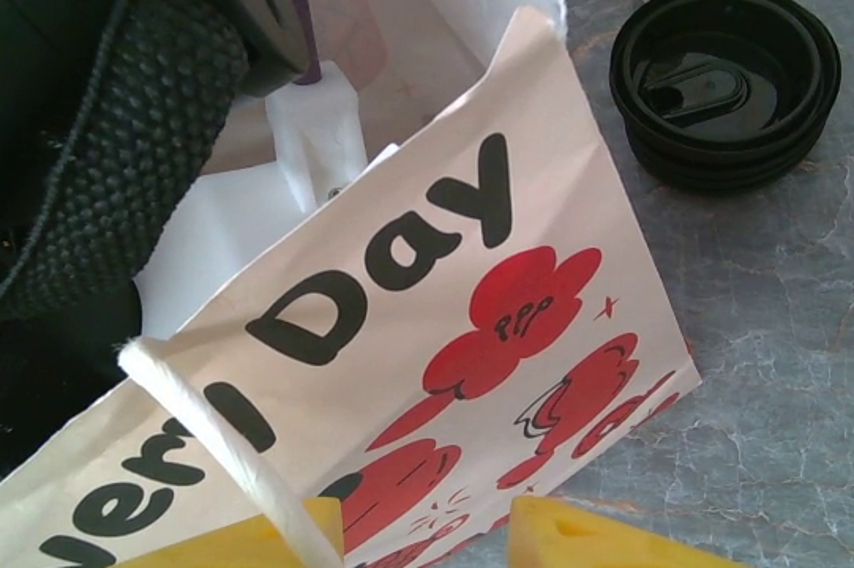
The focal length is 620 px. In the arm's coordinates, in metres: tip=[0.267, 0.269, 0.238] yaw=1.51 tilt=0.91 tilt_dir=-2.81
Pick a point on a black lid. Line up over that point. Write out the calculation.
Black lid: at (723, 71)
Going straight down, the gripper lands at: (642, 524)
Gap right in the picture ≈ 0.067 m
Gap up in the picture ≈ 0.191 m
Picture right, in the arm's axes = (cos(yaw), sin(yaw)) = (cos(1.51), sin(1.51)) = (0.061, 0.998)
Picture up, in the arm's axes = (-sin(yaw), cos(yaw)) = (-0.998, 0.061)
Move = gap right × picture right + gap up × picture up = 0.067 × (0.061, 0.998) + 0.191 × (-0.998, 0.061) = (-0.187, 0.079) m
Goal = tip + move = (0.267, 0.269) + (-0.187, 0.079) = (0.080, 0.348) m
Length of the move = √((-0.187)² + 0.079²) = 0.203 m
Lined up before the move (within 0.02 m)? 0.203 ≥ 0.02, so no
